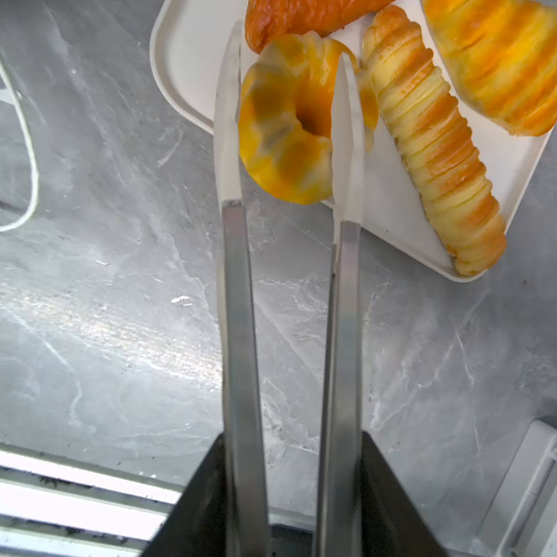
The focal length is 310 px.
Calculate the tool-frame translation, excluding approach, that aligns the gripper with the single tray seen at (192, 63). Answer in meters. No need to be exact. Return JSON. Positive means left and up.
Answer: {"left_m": 0.06, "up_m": 0.11}
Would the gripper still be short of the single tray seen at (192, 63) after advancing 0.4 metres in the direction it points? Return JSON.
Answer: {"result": false}
